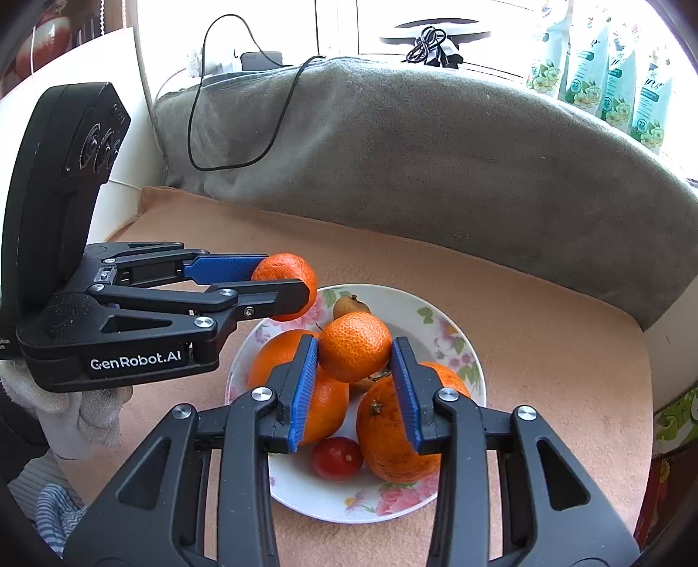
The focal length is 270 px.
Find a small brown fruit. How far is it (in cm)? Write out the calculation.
Pixel: (347, 304)
Edge pixels: (333, 308), (363, 303)
Size in pixels = √((363 - 333)² + (308 - 303)²) = 30 px
True size ≈ 2.3 cm
Depth = focal length · true size / size in pixels = 270 · 2.3 / 30 = 20.7 cm
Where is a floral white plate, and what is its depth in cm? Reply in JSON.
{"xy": [364, 499], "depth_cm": 12.1}
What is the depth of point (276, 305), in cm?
13.0
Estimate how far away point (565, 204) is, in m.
0.174
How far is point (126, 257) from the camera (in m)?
0.113
